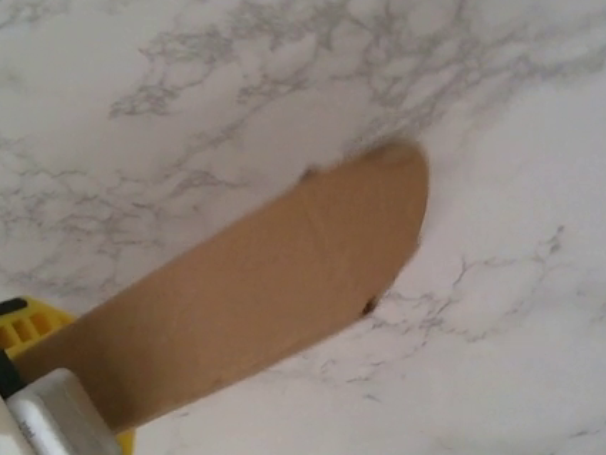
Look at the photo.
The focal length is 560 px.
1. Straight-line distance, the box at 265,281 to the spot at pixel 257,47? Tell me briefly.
distance from the box at 265,281 to the spot at pixel 257,47 is roughly 9 inches
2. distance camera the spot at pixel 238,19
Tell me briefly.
The estimated depth of the spot at pixel 238,19 from the camera is 16 inches.
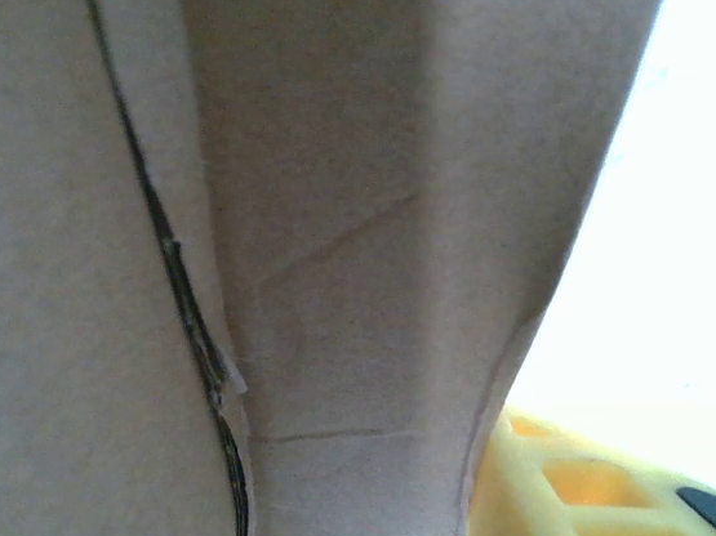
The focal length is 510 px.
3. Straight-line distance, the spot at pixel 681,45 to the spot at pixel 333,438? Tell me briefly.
distance from the spot at pixel 681,45 to the spot at pixel 333,438 is roughly 10 inches
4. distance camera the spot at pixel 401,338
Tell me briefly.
The estimated depth of the spot at pixel 401,338 from the camera is 3 inches.
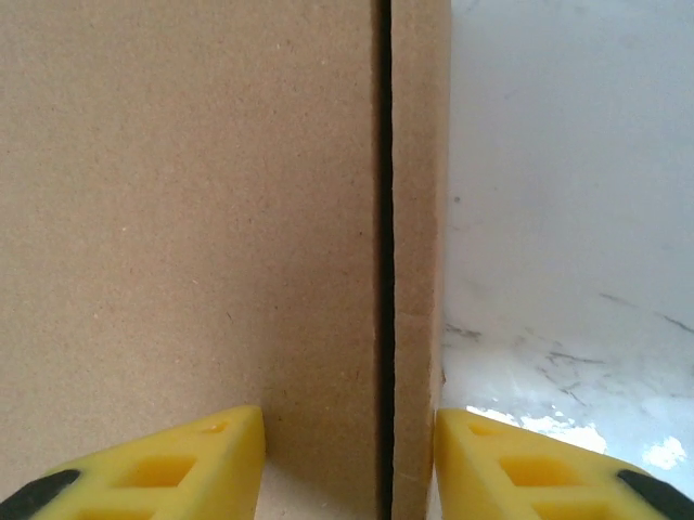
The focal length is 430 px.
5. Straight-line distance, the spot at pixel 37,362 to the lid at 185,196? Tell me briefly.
distance from the spot at pixel 37,362 to the lid at 185,196 is roughly 3 inches
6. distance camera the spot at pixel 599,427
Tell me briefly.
The estimated depth of the spot at pixel 599,427 from the camera is 5 inches.
